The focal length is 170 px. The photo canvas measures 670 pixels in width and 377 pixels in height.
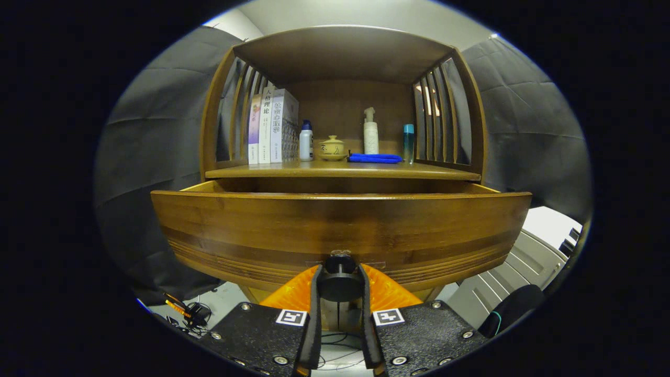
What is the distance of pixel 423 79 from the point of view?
14.93 inches

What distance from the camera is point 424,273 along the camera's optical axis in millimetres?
142

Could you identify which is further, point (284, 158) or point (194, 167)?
point (194, 167)

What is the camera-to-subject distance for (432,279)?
5.63 inches

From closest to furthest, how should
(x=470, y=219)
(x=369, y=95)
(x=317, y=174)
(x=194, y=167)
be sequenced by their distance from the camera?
1. (x=470, y=219)
2. (x=317, y=174)
3. (x=369, y=95)
4. (x=194, y=167)

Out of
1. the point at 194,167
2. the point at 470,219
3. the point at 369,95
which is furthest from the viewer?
the point at 194,167

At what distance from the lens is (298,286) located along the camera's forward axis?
0.326ft

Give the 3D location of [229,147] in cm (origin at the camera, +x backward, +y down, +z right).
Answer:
(-32.7, -12.9, -25.7)

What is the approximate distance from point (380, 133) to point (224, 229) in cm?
56.0

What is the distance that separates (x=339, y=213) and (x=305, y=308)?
8.1 centimetres

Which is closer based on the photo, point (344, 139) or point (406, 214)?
point (406, 214)

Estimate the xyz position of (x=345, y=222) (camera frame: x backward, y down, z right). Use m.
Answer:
(-0.131, 0.024, 0.005)

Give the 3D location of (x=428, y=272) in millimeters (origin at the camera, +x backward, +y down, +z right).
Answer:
(-142, 91, 92)

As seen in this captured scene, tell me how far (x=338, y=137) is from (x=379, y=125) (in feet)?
0.50

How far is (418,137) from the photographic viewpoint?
0.51m

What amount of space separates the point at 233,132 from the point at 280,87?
0.35 meters

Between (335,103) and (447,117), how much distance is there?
14.83 inches

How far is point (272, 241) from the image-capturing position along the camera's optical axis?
0.14 m

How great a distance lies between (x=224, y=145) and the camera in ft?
1.01

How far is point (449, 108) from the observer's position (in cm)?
29.1

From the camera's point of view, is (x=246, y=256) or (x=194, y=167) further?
(x=194, y=167)

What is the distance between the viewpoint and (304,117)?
537 millimetres

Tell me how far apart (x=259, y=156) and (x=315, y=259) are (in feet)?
1.28
